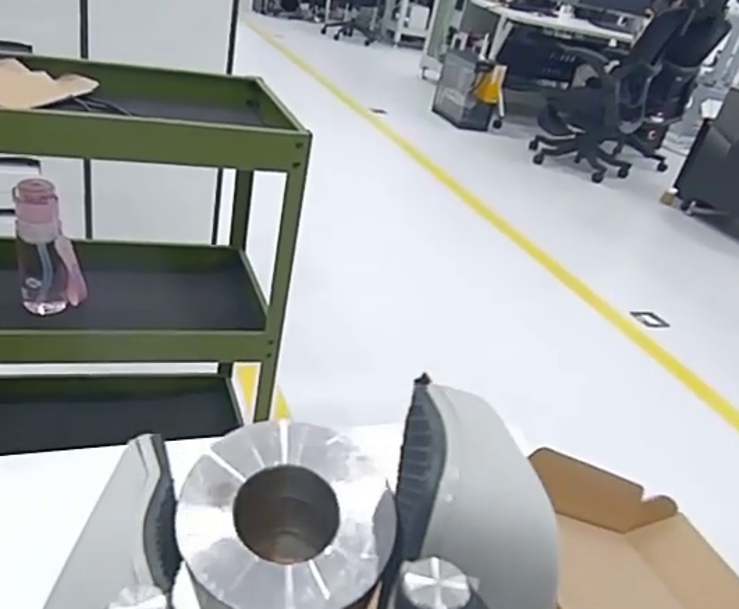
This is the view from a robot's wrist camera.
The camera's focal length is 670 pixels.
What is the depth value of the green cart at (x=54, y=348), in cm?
Approximately 97.6 cm.
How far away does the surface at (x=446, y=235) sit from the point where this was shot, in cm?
Approximately 289.9 cm.
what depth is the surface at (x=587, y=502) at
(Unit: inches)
Approximately 23.2 in.
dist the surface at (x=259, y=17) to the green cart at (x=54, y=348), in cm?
Approximately 545.8 cm.
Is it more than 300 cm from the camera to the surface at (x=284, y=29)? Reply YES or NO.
YES.
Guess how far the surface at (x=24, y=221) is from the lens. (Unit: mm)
Approximately 1071 mm.
